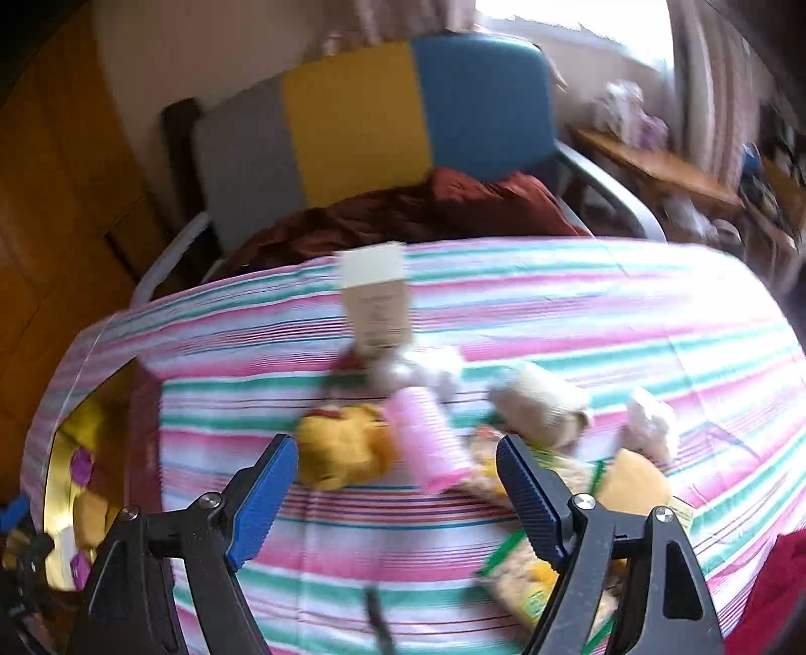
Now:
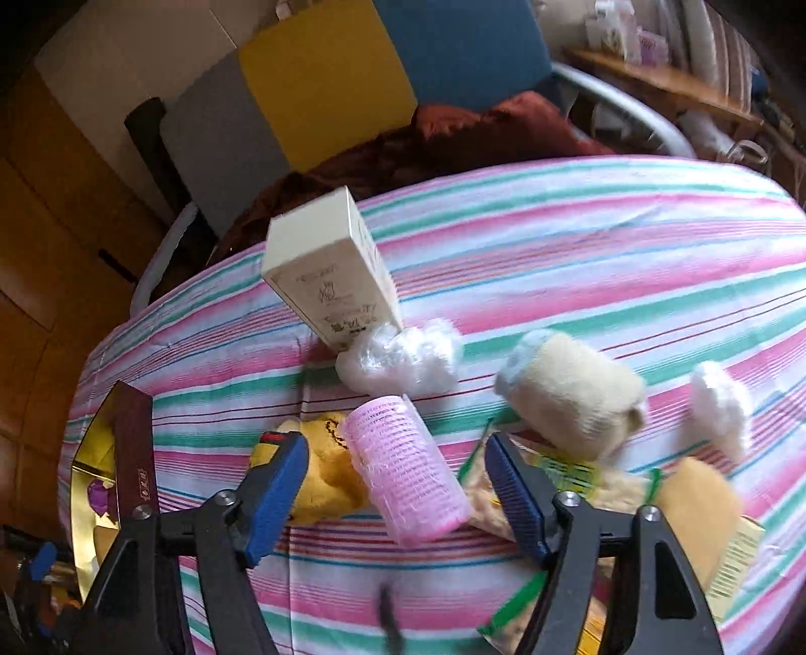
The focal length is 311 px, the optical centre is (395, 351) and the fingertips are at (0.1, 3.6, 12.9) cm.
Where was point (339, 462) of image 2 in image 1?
[373, 436]
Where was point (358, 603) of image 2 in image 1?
[367, 560]
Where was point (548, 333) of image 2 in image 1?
[526, 366]
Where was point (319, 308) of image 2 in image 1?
[365, 325]
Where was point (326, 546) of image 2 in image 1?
[342, 511]
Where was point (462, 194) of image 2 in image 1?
[468, 257]
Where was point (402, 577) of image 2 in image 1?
[406, 536]
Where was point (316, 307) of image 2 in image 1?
[363, 323]
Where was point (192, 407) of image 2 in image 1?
[211, 394]
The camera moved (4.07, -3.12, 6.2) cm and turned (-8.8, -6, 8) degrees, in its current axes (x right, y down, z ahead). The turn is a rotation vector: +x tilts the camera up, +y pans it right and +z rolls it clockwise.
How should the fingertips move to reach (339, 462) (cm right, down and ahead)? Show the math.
Match in image 1: (373, 436)
Lens distortion: small
With the camera's turn undone = (373, 436) rotated by (8.8, 6, -8) degrees = (414, 386)
Parallax in y = 386 − 462 = -76 px
Pixels from centre = 386 − 351 = 35 px
Depth = (focal length × move down − pixels from centre × move ahead) ÷ parallax = (311 × (-3.12) − 35 × 6.2) ÷ (-76) = (-970.32 − 217) ÷ (-76) = -1187.32 ÷ (-76) = 15.6 cm
Right of the camera ≈ -3.0 cm
Down from the camera ≈ 5.9 cm
Offset = (right, down, depth) − fingertips = (-3.0, 5.9, 15.6) − (0.1, 3.6, 12.9) = (-3.1, 2.3, 2.7) cm
Would the fingertips close on that exact spot? no
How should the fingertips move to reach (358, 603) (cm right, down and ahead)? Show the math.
Match in image 1: (367, 560)
Lens distortion: too large to triangulate
Estimated depth ≈ 13.6 cm
Right of the camera ≈ -2.1 cm
Down from the camera ≈ 14.7 cm
Offset = (right, down, depth) − fingertips = (-2.1, 14.7, 13.6) − (0.1, 3.6, 12.9) = (-2.2, 11.1, 0.7) cm
Would the fingertips close on that exact spot? no
